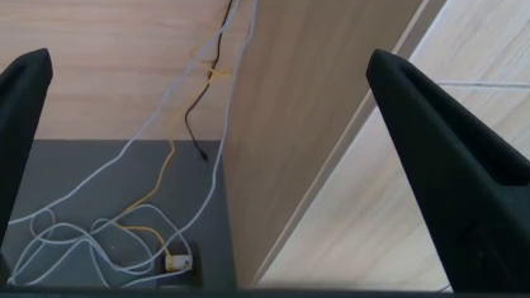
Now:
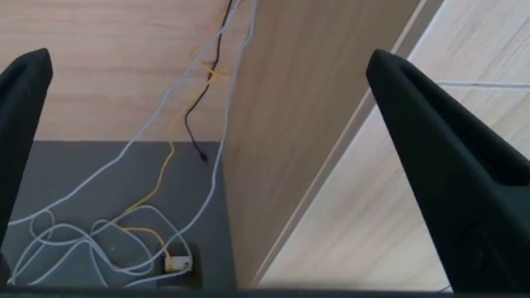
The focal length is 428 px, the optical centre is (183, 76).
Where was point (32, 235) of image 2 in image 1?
[32, 234]
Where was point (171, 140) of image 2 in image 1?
[172, 138]
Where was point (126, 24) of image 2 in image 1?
[126, 23]
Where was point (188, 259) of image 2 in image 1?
[188, 258]
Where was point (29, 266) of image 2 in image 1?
[29, 266]
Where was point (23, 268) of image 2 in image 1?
[23, 267]
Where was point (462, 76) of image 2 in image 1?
[464, 76]
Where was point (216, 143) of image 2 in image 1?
[216, 142]
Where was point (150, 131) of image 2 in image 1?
[150, 130]
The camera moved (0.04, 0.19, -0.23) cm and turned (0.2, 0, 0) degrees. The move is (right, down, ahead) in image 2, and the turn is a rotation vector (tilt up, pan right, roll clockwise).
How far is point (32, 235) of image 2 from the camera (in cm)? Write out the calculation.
Match in image 1: (32, 234)
Lens distortion: small
With the camera's turn undone = (32, 234) rotated by (-0.2, 0, 0) degrees = (32, 236)
Parallax in y = 236 - 235 = 1 px, too small to triangulate
Depth by eye ≈ 112.5 cm
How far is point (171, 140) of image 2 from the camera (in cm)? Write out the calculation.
Match in image 1: (172, 138)
Lens distortion: small
With the camera's turn undone = (172, 138) rotated by (-0.2, 0, 0) degrees = (172, 140)
Parallax in x = 172 - 171 = 1 px, too small to triangulate
Depth by eye ≈ 132.9 cm
